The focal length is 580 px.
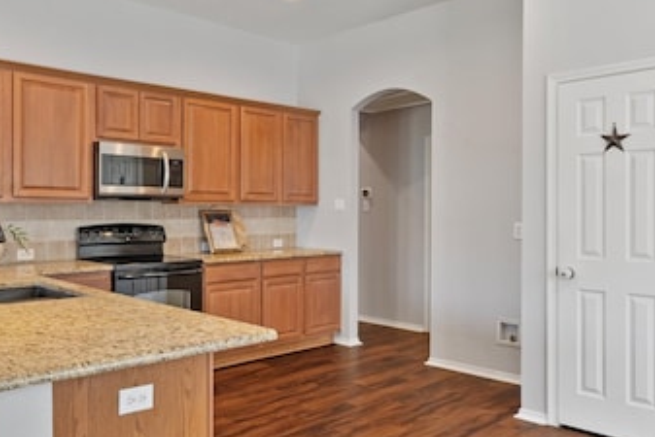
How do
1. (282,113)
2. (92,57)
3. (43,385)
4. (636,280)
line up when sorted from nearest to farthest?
(43,385)
(636,280)
(92,57)
(282,113)

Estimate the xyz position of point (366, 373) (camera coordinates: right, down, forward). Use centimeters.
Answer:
(28, 122, 466)

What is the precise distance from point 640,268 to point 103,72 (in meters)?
3.89

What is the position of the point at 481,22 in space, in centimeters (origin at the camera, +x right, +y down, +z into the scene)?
(117, -153, 470)

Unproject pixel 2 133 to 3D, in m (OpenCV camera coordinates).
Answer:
(-2.11, -0.56, 3.55)

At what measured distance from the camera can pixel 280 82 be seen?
19.4 feet

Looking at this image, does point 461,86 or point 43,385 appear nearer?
point 43,385

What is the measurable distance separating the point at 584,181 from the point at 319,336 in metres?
2.81

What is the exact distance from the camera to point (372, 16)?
523cm

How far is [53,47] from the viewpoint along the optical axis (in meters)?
4.15

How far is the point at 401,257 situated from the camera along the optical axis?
21.8 ft

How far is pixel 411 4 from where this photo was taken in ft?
16.3

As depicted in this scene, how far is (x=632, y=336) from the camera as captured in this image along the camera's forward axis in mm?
3406

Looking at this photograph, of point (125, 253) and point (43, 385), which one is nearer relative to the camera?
point (43, 385)

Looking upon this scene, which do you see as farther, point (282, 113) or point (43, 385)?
point (282, 113)

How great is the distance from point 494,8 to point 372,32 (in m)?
1.20

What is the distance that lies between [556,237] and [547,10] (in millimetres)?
1371

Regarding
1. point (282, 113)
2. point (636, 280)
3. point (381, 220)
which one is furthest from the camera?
point (381, 220)

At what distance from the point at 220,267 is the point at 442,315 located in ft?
6.12

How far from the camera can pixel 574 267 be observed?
11.8 feet

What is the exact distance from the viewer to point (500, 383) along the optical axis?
4545 millimetres

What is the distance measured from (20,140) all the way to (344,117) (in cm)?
302

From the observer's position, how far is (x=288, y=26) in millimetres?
5434
